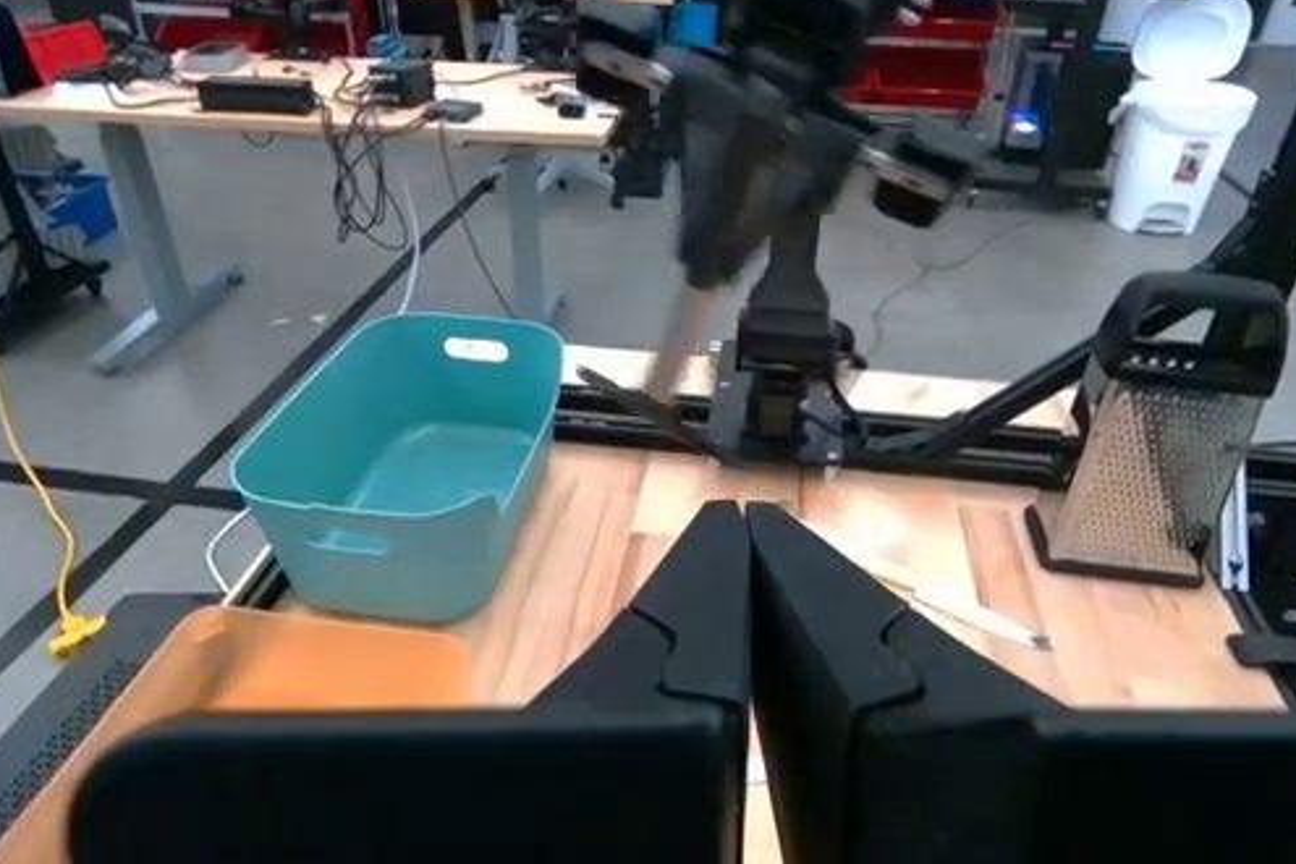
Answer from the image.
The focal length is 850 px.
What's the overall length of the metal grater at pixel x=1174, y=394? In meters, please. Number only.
0.248
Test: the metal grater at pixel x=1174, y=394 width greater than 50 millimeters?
Yep
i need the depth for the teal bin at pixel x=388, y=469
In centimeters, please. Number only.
76.6
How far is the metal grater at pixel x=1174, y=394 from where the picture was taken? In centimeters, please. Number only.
59.8
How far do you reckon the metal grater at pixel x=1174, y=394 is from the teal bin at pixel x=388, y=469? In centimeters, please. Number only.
63.8
